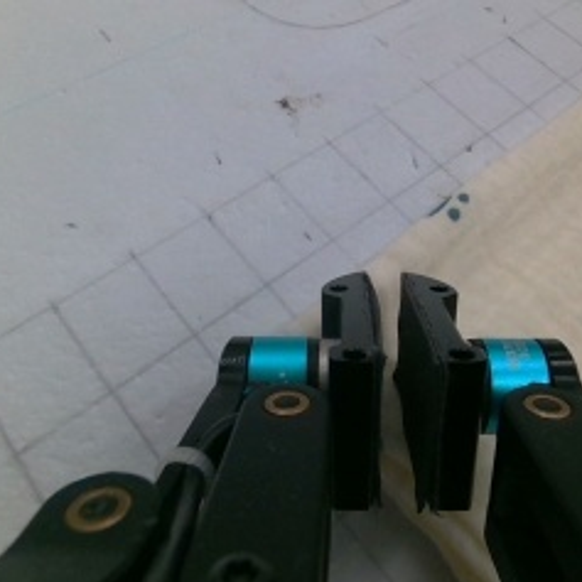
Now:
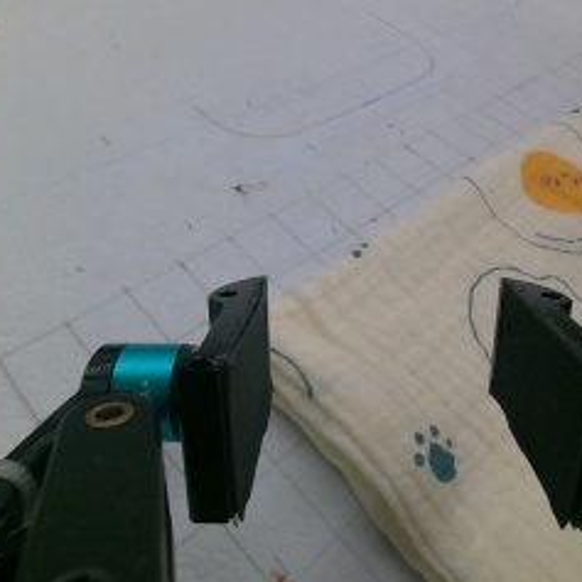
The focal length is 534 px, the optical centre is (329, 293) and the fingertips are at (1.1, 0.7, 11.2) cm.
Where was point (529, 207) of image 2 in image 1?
out of view
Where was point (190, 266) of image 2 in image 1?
[219, 219]
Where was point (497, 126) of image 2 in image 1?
out of view
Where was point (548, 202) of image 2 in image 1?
out of view
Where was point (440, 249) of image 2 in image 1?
[562, 203]
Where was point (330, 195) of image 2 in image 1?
[409, 112]
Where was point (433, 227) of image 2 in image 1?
[551, 171]
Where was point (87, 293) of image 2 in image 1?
[80, 260]
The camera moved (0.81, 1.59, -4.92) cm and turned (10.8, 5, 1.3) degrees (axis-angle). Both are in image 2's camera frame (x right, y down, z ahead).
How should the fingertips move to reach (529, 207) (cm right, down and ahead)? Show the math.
Same point in image 1: out of view, so can't triangulate
Depth by eye ≈ 21.8 cm
Right of the camera = (x - centre x) × depth / focal length = (529 - 329) × 21.8 / 534 = 8.2 cm
Down from the camera = (y - centre y) × depth / focal length = (207 - 293) × 21.8 / 534 = -3.5 cm
Offset = (right, down, depth) - fingertips = (8.2, -3.5, 21.8) - (1.1, 0.7, 11.2) = (7.1, -4.2, 10.6) cm
Between the fingers? no
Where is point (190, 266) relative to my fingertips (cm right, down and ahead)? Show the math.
Same point in image 1: (219, 219)
Lens distortion: small
Corrected for the turn = (219, 219) rotated by (-10.8, -5, -1.3) degrees = (170, 323)
Disparity in y = 323 - 266 = 57 px
Pixels from centre = 323 - 293 = 30 px
Depth = (focal length × move down - pixels from centre × move ahead) / disparity = (534 × 1.59 - 30 × (-4.92)) / 57 = (849.06 - (-147.6)) / 57 = 996.66 / 57 = 17.5 cm
Right of the camera = (x - centre x) × depth / focal length = (190 - 329) × 17.5 / 534 = -4.6 cm
Down from the camera = (y - centre y) × depth / focal length = (266 - 293) × 17.5 / 534 = -0.9 cm
Offset = (right, down, depth) - fingertips = (-4.6, -0.9, 17.5) - (1.1, 0.7, 11.2) = (-5.7, -1.6, 6.3) cm
Between the fingers? no
